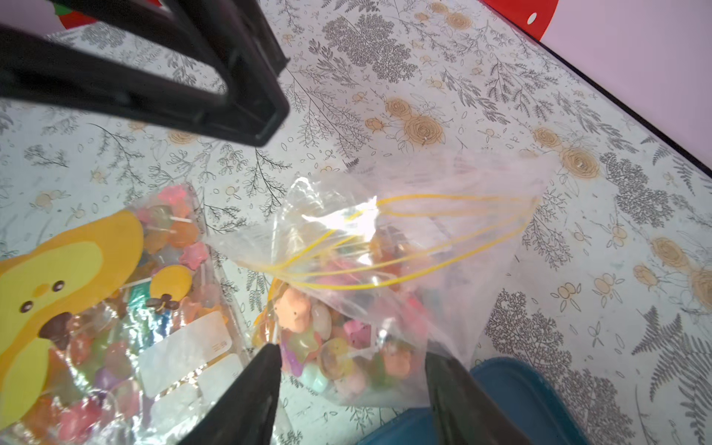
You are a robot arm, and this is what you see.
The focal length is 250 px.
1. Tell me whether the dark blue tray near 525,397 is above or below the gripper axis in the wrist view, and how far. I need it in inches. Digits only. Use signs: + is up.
-3.9
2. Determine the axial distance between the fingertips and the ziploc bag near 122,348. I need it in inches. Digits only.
2.1
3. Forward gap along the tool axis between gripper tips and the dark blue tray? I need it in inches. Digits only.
1.7
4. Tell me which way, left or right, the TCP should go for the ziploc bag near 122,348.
left
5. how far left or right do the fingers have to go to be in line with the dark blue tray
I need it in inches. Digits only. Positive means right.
4.8
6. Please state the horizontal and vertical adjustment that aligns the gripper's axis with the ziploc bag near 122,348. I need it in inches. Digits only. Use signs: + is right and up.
(-6.3, -2.5)
